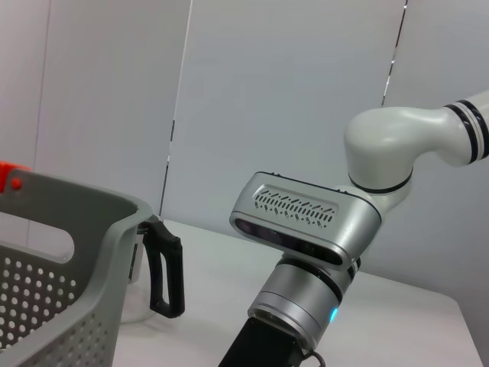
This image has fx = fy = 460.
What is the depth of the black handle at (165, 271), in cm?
52.5
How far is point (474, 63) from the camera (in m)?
0.798
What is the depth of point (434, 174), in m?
0.840
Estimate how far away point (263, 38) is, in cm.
87.0
